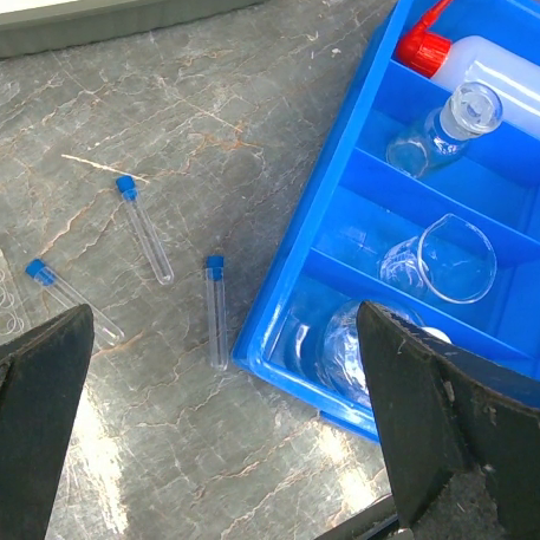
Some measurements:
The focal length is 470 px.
Q1. Suppose the image is mirrored across its vertical midline. Is the squeeze bottle at (539, 99) then left or right of centre?
A1. left

Q2. Turning the picture a quarter turn counterclockwise, is the glassware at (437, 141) then below or above the squeeze bottle at (539, 99)?
A2. below

Q3. To push the blue tray at (526, 190) aside, should the gripper travel along the right or left part of the frame?
A3. right

Q4. For someone behind the camera facing the same way, is the glassware on their right-hand side?
A4. yes

Q5. If the image were rotated by two quarter turns, would the blue tray at (526, 190) sit on the left or right?
A5. left

